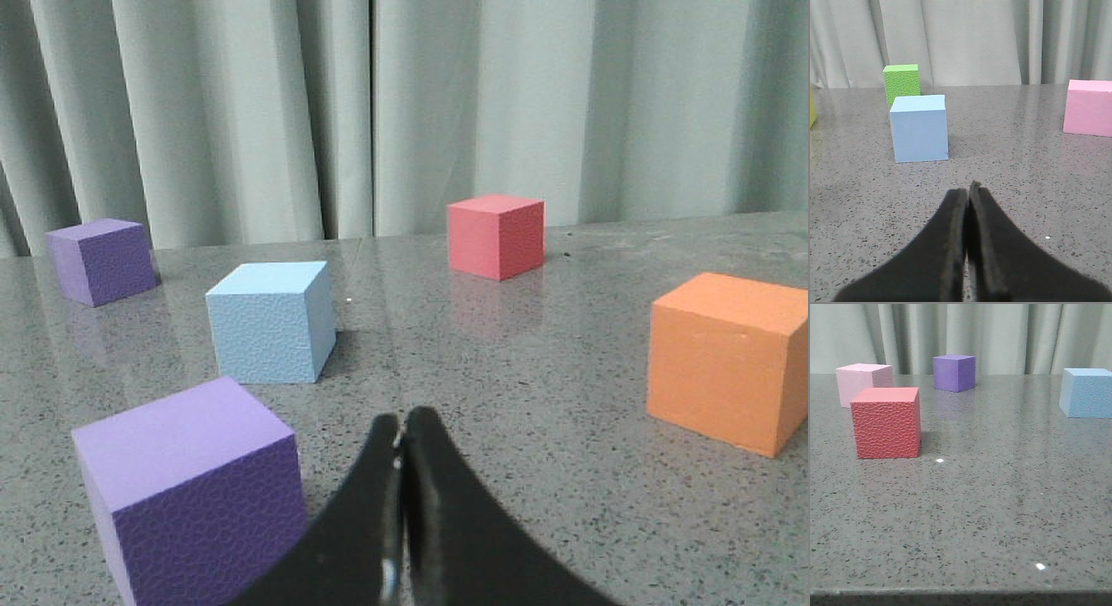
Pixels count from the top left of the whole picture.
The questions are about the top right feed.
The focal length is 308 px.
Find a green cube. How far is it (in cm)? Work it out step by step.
Position in the image: (901, 82)
Endpoints: (884, 86), (920, 82)
Span in the image = sqrt((920 - 884)^2 + (86 - 82)^2) = 36 px
Real span: about 6.2 cm
Distance from the camera = focal length * real span / span in the image = 308 * 6.2 / 36 = 53.0 cm
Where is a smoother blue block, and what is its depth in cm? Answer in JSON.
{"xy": [920, 128], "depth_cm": 33.5}
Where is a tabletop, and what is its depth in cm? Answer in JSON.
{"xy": [1030, 182], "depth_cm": 30.2}
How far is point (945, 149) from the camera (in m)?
0.348
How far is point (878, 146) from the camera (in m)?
0.394
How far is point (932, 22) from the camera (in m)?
0.654
